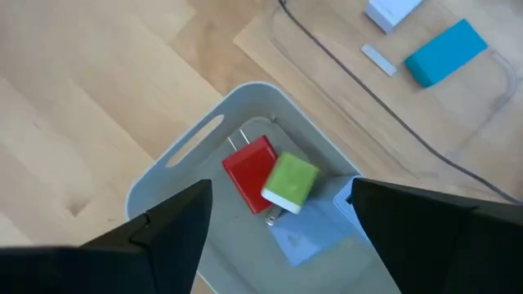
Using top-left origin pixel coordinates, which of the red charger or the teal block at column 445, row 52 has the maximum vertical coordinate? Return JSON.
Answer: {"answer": "the red charger"}
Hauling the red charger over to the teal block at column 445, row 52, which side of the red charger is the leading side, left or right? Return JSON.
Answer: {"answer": "right"}
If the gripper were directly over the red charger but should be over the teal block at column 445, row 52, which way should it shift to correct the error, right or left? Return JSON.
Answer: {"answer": "right"}
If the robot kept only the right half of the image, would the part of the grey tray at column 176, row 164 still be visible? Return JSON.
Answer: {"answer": "no"}
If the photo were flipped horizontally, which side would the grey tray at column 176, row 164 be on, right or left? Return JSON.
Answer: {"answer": "right"}
